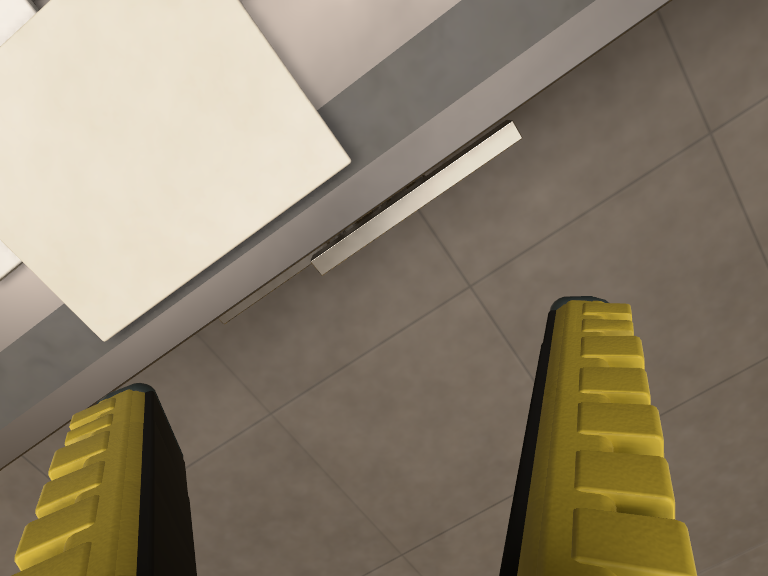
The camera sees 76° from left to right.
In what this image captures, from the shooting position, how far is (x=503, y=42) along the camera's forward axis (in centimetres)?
30.1

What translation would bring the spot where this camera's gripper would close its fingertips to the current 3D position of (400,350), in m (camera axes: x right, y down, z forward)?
(0.048, 0.126, 1.064)

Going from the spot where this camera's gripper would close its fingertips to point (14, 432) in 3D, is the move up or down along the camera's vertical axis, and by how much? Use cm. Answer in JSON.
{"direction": "down", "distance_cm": 8.7}

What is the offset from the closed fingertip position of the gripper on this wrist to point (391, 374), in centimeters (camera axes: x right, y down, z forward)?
(2.6, 18.9, 108.7)

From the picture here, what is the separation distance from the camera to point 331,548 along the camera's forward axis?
4.651ft

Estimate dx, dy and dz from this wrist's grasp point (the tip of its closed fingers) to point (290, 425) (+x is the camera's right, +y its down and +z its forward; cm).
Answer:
(-23.4, 32.8, 113.1)

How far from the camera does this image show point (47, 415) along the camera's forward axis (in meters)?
0.385

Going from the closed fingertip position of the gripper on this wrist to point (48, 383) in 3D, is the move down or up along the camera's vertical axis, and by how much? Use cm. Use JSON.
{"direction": "down", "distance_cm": 4.6}

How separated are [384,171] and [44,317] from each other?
26.8 centimetres

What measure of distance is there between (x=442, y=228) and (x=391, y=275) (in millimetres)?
158

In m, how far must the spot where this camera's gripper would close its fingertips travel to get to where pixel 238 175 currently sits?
0.218

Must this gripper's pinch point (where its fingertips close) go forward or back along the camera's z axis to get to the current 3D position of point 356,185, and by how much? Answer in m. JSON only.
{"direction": "forward", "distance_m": 0.192}

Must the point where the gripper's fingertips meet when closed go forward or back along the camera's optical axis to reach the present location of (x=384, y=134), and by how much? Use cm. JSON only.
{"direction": "forward", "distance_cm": 18.1}

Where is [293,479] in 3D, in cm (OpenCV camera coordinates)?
(-24.5, 51.9, 132.9)

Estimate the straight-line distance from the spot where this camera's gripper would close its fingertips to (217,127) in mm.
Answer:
228

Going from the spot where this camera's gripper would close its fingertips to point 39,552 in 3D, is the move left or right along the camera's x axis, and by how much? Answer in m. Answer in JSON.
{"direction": "left", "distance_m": 0.050}

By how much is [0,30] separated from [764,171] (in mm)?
1321

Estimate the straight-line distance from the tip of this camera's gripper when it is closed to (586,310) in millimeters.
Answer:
63

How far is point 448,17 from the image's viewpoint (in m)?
0.296

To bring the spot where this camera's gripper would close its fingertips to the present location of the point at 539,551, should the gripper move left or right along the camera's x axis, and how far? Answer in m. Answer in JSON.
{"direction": "right", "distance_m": 0.027}
